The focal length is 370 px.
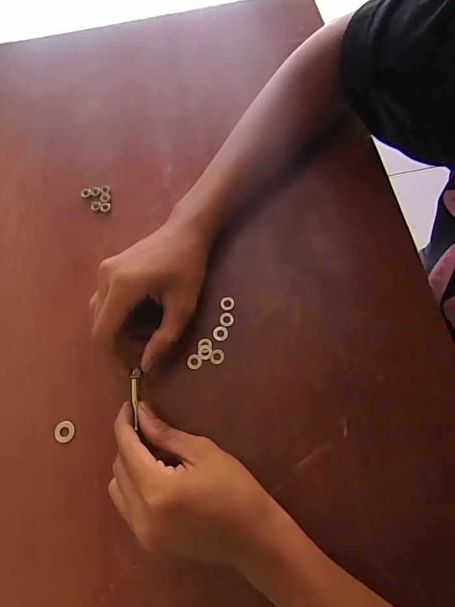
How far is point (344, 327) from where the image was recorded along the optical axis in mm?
337

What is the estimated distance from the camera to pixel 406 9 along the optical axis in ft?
0.92

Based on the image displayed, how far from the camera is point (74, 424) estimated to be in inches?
12.39

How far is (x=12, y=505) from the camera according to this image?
0.30 meters

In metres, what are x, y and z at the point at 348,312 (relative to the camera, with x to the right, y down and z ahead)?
(0.113, 0.009, 0.343)

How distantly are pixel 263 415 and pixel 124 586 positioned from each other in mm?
167

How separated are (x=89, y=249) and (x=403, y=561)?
0.37 m

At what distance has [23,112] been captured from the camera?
429 mm

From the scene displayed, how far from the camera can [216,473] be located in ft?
0.85

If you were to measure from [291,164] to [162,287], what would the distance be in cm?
19.5

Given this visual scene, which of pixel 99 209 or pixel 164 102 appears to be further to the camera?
pixel 164 102

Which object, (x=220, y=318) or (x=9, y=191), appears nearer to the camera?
(x=220, y=318)

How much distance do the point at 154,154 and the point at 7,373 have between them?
0.27m

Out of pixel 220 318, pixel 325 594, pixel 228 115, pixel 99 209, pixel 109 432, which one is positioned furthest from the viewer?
pixel 228 115

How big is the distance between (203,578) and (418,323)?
28.0cm

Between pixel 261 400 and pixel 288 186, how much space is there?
0.22 meters

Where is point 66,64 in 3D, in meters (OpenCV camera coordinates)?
(-0.191, -0.284, 0.436)

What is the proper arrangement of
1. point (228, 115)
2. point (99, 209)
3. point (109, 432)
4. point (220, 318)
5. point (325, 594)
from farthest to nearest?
point (228, 115) → point (99, 209) → point (220, 318) → point (109, 432) → point (325, 594)

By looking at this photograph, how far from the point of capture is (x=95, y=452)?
30.5cm

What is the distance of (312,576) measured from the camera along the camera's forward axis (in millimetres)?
238

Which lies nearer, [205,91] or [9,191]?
[9,191]

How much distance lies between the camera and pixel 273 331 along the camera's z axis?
1.098 feet

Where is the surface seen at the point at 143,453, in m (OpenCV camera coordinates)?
(-0.058, 0.103, 0.251)
